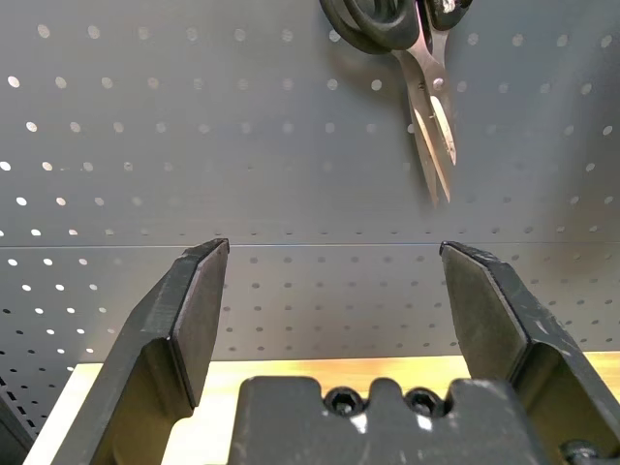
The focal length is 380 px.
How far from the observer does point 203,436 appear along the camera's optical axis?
0.912ft

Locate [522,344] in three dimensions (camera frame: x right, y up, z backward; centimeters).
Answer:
(4.5, -2.3, -7.9)

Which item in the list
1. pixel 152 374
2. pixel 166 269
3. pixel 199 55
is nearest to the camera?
pixel 152 374

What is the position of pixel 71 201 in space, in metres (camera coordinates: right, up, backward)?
(-0.142, 0.019, -0.229)

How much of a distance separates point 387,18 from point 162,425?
162 mm

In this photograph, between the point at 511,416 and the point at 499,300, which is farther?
the point at 499,300

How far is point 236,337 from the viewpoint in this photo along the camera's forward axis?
30.1cm

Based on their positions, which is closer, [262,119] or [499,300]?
[499,300]

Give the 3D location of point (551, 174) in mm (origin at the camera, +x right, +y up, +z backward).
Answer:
(154, 37, -240)

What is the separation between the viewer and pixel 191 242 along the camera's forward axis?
24.9 centimetres

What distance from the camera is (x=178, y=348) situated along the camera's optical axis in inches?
3.18

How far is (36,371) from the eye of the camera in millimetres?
312

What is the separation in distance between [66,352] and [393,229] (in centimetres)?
27.1

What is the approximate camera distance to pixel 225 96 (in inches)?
7.89

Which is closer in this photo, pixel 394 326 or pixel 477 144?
pixel 477 144

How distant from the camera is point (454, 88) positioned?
8.02 inches

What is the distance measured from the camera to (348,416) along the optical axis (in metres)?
0.057

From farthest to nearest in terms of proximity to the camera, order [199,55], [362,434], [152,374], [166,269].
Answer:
1. [166,269]
2. [199,55]
3. [152,374]
4. [362,434]

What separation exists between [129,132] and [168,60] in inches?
1.79

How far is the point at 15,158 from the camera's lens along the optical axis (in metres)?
0.213

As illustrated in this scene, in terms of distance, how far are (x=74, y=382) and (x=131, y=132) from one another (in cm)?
22.5

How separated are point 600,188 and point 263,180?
0.218 m

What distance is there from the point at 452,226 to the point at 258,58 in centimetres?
15.9
